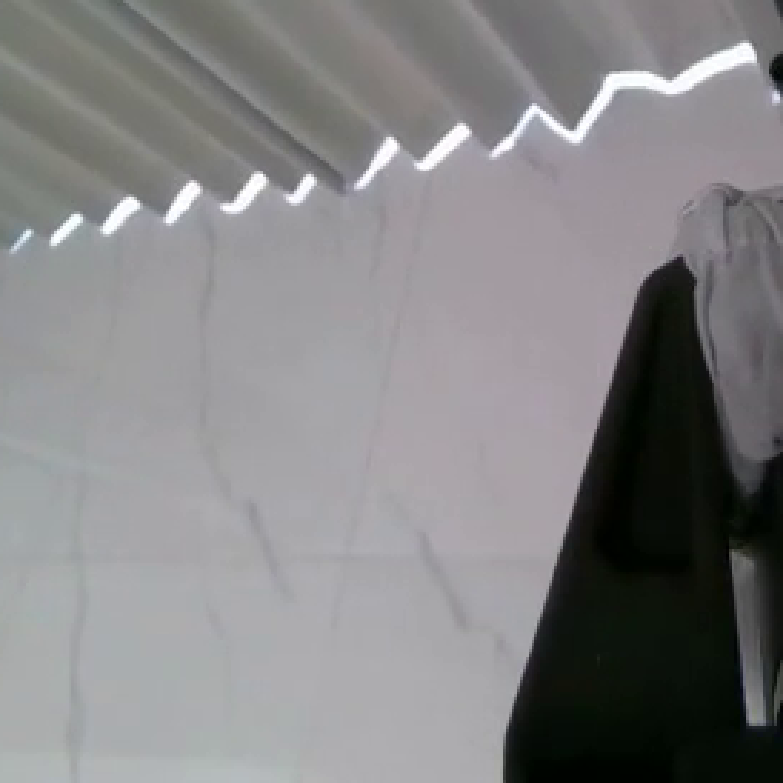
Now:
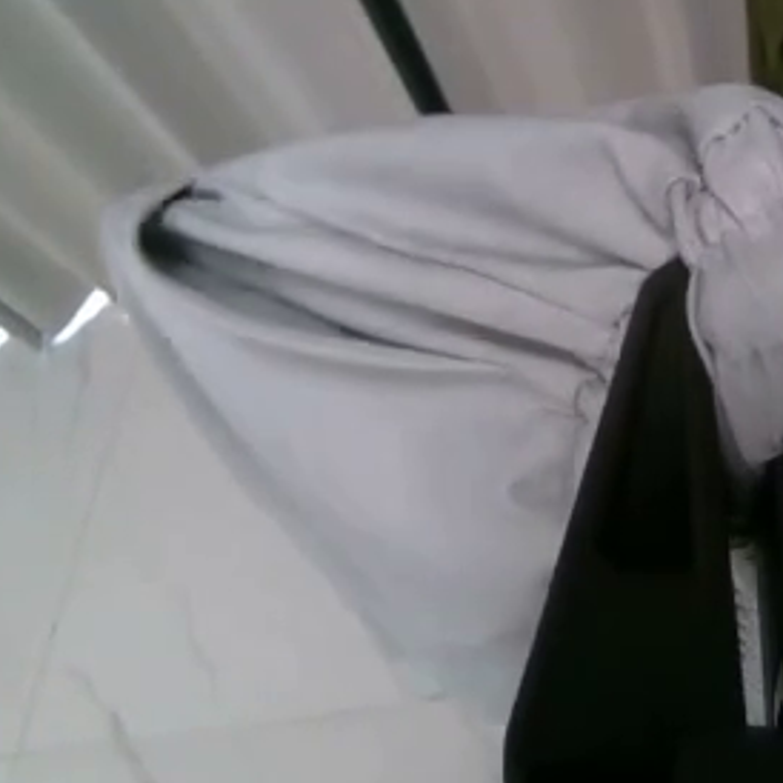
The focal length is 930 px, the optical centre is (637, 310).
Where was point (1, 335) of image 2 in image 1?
[310, 181]
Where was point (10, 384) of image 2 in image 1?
[321, 224]
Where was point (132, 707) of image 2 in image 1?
[438, 529]
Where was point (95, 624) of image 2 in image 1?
[404, 451]
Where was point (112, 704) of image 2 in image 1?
[421, 524]
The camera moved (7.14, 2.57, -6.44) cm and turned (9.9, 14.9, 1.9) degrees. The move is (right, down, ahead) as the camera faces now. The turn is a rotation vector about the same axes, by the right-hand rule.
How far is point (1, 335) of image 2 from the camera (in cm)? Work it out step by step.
Match in image 1: (310, 181)
Lens distortion: too large to triangulate
Depth by eye ≈ 172.4 cm
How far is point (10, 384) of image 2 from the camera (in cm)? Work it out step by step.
Match in image 1: (321, 224)
Lens distortion: too large to triangulate
Depth by eye ≈ 166.0 cm
